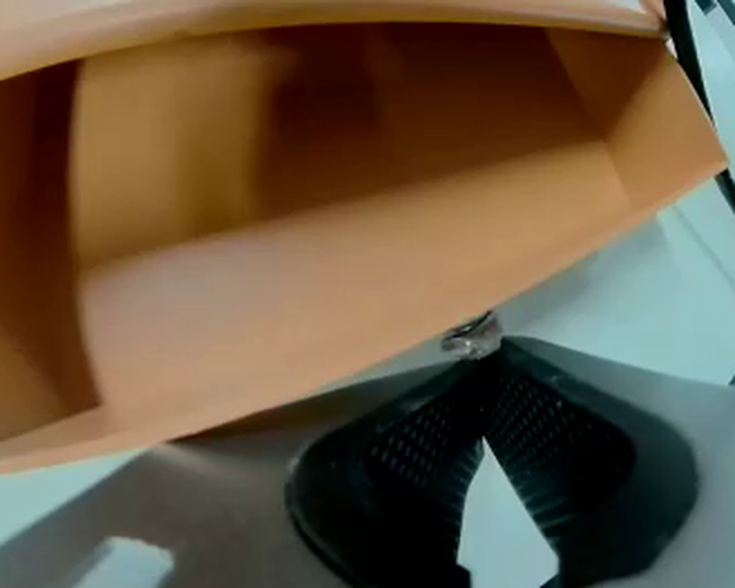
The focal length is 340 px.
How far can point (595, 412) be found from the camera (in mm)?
65

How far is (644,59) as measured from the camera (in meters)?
0.09

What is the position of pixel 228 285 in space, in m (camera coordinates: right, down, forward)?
(-0.046, -0.002, 0.117)

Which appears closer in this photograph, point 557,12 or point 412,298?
point 557,12

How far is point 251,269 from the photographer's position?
0.12 metres

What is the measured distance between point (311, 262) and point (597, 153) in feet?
0.49

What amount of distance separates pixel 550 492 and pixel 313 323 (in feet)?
0.29

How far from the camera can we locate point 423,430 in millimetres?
89

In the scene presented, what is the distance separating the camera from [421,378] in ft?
0.33

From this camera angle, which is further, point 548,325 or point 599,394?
point 548,325

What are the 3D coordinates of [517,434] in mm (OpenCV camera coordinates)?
(42, 45, 99)

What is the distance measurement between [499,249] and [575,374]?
63mm

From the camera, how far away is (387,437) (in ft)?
0.26

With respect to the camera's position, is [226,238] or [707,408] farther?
[226,238]

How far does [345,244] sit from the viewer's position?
0.12 metres

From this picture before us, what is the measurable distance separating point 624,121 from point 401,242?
0.13 meters

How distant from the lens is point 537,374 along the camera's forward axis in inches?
3.33

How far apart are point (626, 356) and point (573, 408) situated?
0.12 meters

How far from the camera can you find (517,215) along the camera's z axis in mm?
130

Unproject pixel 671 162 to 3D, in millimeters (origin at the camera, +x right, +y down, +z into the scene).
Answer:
(144, -55, 110)

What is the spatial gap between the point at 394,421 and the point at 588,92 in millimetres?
175
